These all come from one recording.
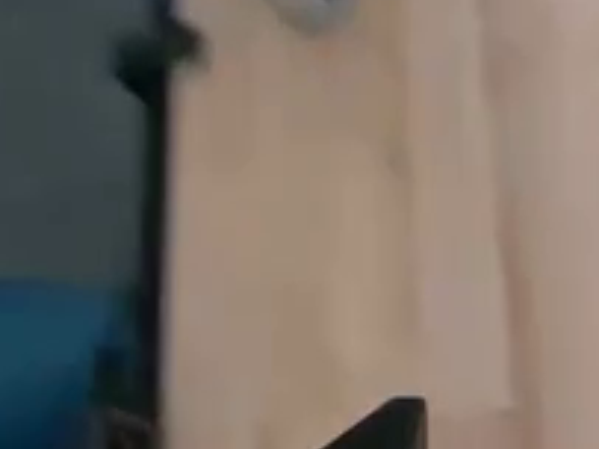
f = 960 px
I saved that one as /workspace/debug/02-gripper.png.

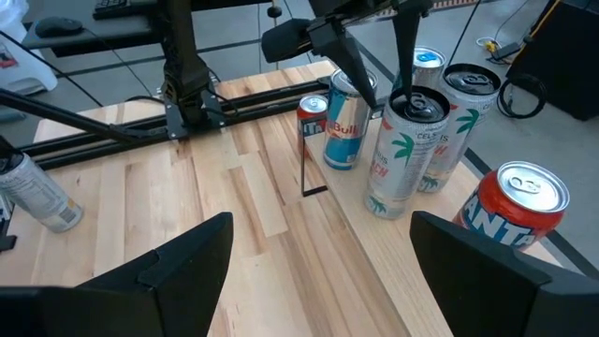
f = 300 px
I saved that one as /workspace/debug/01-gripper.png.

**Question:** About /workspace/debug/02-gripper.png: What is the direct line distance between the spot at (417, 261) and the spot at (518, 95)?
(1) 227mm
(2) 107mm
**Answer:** 2

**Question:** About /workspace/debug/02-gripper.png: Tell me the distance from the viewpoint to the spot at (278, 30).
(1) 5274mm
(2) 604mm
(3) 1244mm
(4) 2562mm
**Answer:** 2

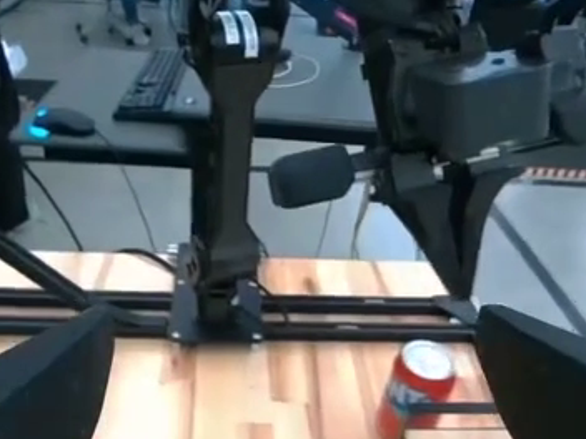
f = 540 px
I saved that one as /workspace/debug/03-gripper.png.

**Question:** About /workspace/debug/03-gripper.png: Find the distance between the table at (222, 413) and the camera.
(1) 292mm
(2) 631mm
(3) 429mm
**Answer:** 2

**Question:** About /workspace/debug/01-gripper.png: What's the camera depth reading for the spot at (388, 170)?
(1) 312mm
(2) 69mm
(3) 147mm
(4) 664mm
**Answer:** 1

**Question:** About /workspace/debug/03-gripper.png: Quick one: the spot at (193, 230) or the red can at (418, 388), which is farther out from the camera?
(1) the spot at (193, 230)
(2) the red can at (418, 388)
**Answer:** 1

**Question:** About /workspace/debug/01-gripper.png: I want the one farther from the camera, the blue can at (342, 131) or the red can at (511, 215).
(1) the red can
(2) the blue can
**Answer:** 2

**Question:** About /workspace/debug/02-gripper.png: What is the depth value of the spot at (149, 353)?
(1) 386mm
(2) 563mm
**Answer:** 2

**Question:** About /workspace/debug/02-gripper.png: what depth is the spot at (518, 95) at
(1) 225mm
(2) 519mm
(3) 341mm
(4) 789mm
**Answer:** 2

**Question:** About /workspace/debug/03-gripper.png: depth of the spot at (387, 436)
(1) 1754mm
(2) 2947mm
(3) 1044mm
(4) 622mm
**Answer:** 4

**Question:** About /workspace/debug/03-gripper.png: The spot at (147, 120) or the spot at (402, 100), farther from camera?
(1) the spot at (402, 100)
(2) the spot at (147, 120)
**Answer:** 2

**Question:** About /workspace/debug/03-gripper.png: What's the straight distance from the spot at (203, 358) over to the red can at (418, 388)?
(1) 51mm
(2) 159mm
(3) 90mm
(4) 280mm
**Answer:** 4

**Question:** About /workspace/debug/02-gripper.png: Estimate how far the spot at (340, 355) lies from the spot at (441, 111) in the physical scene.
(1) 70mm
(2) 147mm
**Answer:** 2

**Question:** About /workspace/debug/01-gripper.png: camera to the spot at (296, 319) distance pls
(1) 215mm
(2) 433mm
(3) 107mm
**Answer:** 2

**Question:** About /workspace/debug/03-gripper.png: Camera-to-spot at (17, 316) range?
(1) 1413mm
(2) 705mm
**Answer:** 2

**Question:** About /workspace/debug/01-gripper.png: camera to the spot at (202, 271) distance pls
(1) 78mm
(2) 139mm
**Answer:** 1

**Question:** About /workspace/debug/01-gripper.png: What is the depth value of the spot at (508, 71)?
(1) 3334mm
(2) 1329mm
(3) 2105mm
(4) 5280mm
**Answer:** 3

